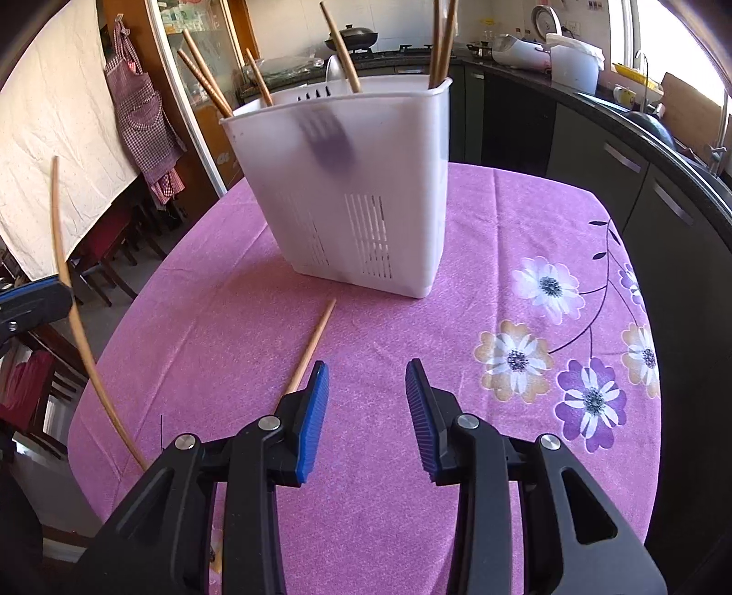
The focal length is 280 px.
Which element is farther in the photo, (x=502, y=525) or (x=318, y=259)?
(x=318, y=259)

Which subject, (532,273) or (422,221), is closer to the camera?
(422,221)

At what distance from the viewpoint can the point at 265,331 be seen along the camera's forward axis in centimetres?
23.0

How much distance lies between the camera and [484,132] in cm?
117.9

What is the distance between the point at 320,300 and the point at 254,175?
0.385ft

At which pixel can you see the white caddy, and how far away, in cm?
[357, 183], 15.2 cm

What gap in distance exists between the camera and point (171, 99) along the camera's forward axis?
725 millimetres

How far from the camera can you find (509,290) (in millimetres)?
216

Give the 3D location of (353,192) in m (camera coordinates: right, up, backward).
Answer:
(-0.006, 0.065, -0.159)

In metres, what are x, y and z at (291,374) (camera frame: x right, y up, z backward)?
(-0.054, -0.054, -0.202)

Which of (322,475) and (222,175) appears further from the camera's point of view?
(222,175)

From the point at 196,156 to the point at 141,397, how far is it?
118.3 cm

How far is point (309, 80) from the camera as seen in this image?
1.193 meters

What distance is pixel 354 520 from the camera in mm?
133

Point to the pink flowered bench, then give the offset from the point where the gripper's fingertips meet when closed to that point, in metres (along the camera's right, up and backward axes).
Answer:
(458, 330), offset (0.070, 0.015, -0.074)

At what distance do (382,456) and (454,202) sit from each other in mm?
271

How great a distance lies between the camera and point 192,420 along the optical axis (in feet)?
0.610

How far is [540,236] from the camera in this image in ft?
0.815

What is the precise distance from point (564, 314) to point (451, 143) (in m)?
1.716
